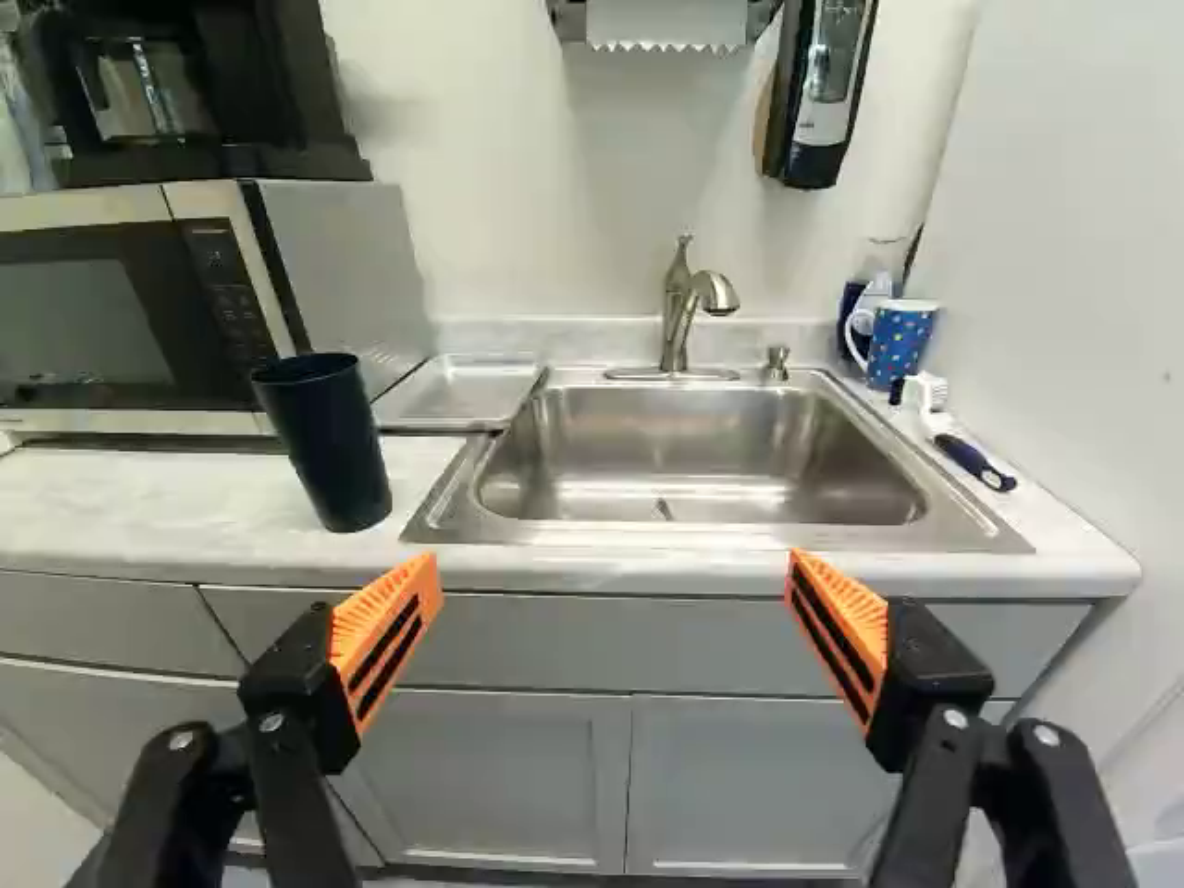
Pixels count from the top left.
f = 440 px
If this photo were printed on thin paper and viewed from the back against a light, which side would the blue dotted mug be on, left or right?
Options: right | left
-> left
Which of the blue dotted mug or the black cup would a ball rolled straight from the camera at constant speed hit first, if aimed at each in turn?
Options: the black cup | the blue dotted mug
-> the black cup
Which side of the blue dotted mug, right or left in the image, would need padding to protect it from a sideways knock against the black cup?
Options: right | left
-> left
Using a heat-style depth colormap where near is light and far is dark, would the black cup or the blue dotted mug be the darker patch? Answer the black cup or the blue dotted mug.
Options: the black cup | the blue dotted mug
-> the blue dotted mug
If the two vertical halves of the frame changed places, would the black cup be found to the right of the centre line?
Options: no | yes
-> yes
